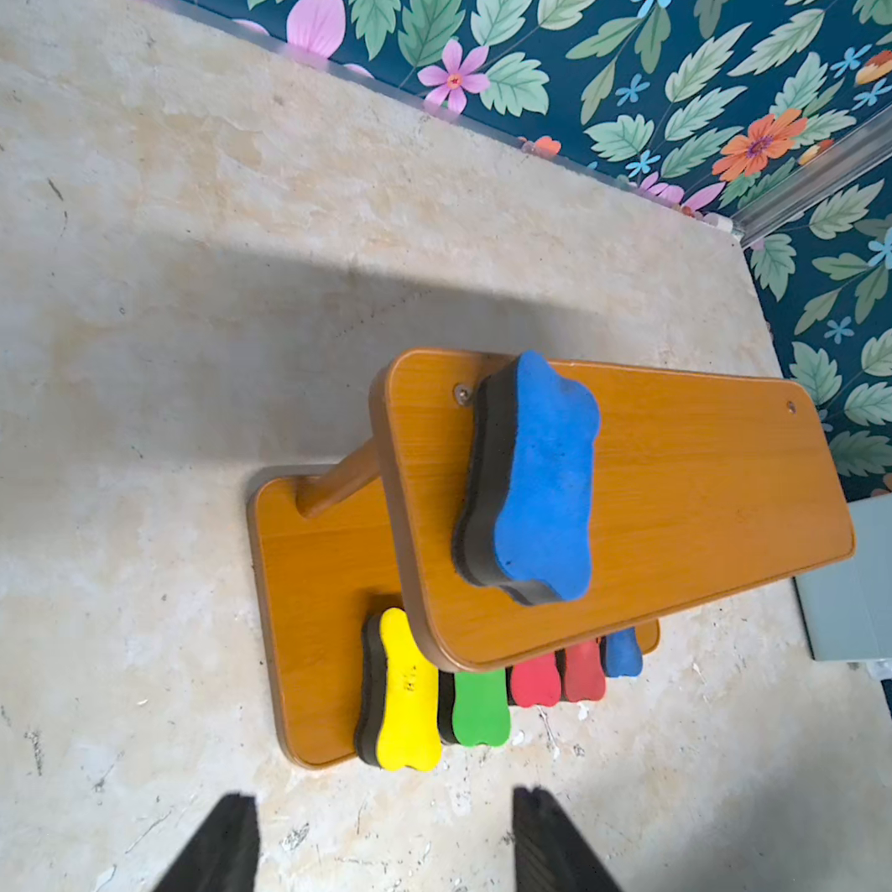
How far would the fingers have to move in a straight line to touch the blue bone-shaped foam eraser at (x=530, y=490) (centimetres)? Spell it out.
Ten centimetres.
